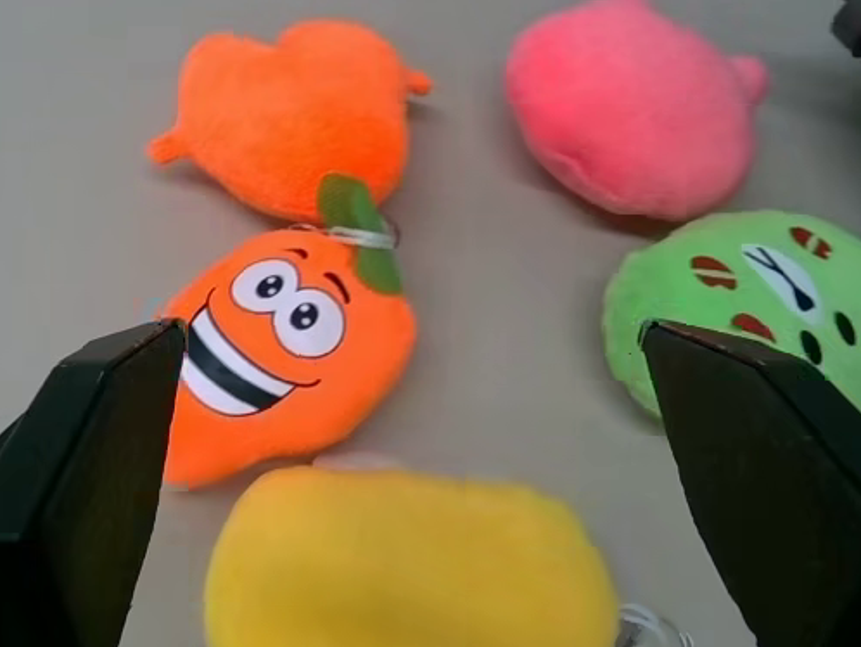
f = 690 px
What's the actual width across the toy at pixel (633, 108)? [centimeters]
9.9 cm
